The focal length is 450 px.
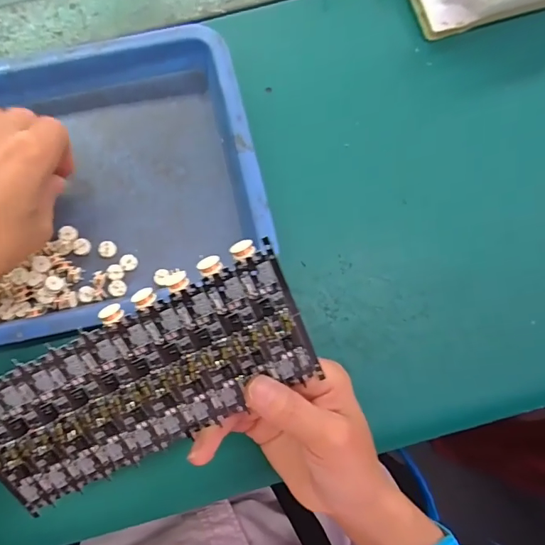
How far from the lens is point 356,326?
29.3 cm

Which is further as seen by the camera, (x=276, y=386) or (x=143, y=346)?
(x=276, y=386)

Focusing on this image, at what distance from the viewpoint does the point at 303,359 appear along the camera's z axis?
22.3 centimetres

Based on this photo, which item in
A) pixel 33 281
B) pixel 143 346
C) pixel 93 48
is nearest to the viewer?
pixel 143 346

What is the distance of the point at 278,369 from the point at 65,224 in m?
0.160

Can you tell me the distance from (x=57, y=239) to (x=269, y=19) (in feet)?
0.689

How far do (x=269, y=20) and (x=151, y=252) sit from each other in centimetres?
18.4

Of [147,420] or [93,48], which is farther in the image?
[93,48]

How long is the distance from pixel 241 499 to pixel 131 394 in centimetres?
25.2

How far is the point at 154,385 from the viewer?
0.667ft

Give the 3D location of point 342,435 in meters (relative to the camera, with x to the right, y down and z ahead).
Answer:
(0.031, 0.077, 0.214)

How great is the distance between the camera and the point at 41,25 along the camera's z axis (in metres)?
0.304

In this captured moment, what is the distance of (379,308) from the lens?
0.296 meters

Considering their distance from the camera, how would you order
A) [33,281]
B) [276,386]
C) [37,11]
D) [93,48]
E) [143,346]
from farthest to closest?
[37,11], [93,48], [33,281], [276,386], [143,346]

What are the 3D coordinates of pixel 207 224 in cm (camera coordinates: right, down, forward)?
(-4.4, -3.0, 28.8)

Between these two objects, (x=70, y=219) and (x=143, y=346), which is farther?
(x=70, y=219)

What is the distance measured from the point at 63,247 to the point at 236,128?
128mm

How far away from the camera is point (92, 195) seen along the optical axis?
0.905ft

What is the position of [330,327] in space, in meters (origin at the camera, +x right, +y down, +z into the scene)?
(0.034, 0.036, 0.290)

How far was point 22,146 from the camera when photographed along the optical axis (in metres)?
0.198

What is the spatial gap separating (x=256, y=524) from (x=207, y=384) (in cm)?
22.4

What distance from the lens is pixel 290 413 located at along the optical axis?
0.702 ft

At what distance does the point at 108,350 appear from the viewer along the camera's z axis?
19.2cm
